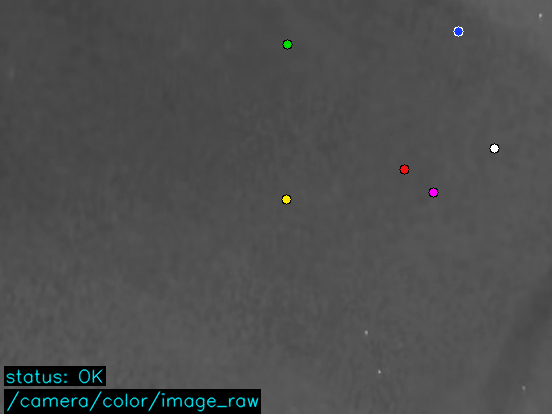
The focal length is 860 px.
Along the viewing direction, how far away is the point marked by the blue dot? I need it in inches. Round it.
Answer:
~11 inches.
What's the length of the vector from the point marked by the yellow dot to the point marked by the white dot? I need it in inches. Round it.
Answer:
~3 inches.
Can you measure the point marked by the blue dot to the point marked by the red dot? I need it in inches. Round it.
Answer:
~2 inches.
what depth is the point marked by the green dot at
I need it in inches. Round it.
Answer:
~10 inches.
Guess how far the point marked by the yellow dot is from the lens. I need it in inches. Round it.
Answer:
~10 inches.
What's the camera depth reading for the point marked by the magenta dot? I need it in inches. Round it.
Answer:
~11 inches.
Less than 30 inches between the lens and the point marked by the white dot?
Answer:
Yes.
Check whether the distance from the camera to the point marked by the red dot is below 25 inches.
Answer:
Yes.
